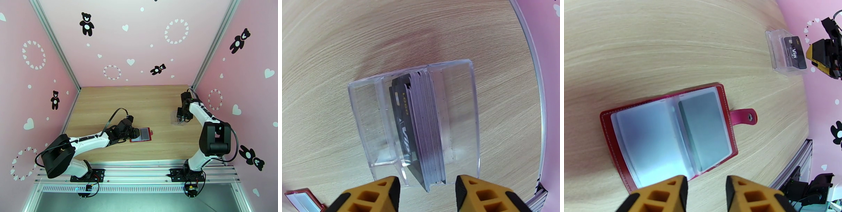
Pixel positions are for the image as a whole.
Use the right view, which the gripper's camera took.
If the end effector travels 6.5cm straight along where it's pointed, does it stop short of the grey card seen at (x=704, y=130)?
Yep.
